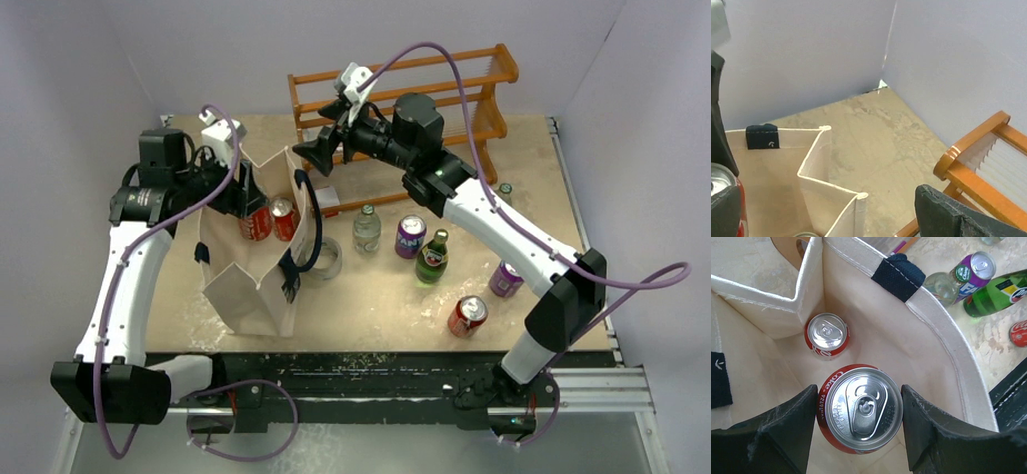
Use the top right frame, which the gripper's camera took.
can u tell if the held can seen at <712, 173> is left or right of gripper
Left
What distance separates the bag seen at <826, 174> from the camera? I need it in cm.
41.2 centimeters
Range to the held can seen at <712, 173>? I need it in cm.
28.5 centimeters
